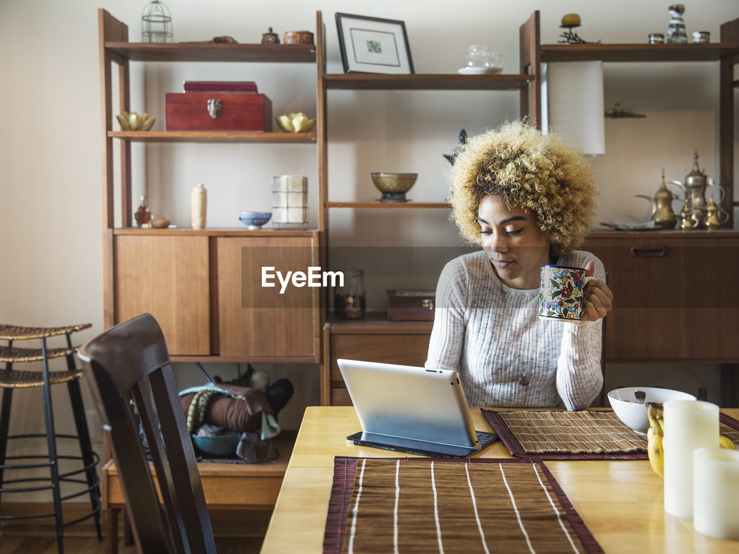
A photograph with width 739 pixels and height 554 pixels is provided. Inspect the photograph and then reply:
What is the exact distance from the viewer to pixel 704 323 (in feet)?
8.36

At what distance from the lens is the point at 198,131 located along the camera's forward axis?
101 inches

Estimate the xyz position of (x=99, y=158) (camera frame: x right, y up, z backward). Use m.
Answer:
(-1.14, 0.50, -2.84)

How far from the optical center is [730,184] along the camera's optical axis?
2.78m

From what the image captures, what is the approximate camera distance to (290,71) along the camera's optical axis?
9.33 ft

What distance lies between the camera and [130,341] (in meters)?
1.04

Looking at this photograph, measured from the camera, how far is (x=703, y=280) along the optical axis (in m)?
2.54

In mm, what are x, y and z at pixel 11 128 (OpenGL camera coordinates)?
(-1511, 626, -2832)

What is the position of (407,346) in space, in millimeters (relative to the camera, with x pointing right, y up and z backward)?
(139, -257, -2501)

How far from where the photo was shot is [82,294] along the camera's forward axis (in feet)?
9.43

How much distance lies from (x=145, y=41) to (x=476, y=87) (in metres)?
1.33

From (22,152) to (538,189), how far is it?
2.19m

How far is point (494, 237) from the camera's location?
1.86 m

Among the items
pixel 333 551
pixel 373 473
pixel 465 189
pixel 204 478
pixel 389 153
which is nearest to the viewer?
pixel 333 551

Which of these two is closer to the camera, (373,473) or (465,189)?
(373,473)

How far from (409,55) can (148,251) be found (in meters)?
1.26

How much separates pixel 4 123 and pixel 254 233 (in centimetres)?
125

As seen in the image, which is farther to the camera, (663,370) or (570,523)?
(663,370)

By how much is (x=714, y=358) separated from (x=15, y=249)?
112 inches

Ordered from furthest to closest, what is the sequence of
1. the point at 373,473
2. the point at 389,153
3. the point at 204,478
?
the point at 389,153 → the point at 204,478 → the point at 373,473

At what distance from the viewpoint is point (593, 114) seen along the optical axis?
259 cm

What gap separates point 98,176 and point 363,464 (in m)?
2.13

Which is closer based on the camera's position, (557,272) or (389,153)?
(557,272)
